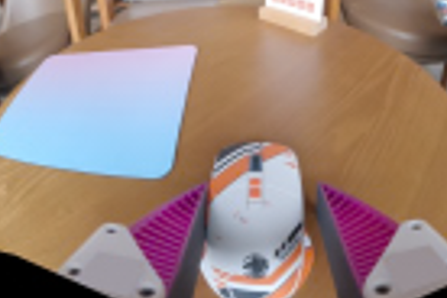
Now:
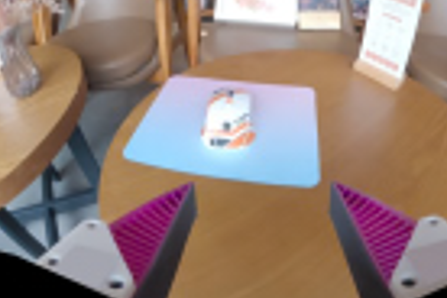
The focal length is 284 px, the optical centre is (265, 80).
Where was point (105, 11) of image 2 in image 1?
[30, 11]
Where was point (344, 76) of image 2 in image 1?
[247, 28]
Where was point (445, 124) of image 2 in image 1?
[389, 72]
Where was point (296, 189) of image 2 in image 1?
[140, 182]
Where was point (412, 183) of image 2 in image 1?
[333, 163]
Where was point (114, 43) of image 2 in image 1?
[31, 40]
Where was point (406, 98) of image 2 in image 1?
[330, 45]
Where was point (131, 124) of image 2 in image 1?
[0, 115]
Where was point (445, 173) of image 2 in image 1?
[392, 142]
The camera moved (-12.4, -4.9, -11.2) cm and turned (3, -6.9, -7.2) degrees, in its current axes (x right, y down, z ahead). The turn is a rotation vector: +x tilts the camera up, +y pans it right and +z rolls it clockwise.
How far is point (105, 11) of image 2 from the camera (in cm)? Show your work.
In image 1: (30, 11)
Lens distortion: too large to triangulate
Estimated depth ≈ 103.3 cm
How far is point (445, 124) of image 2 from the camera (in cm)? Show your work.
In image 1: (389, 72)
Lens distortion: too large to triangulate
Estimated depth ≈ 42.4 cm
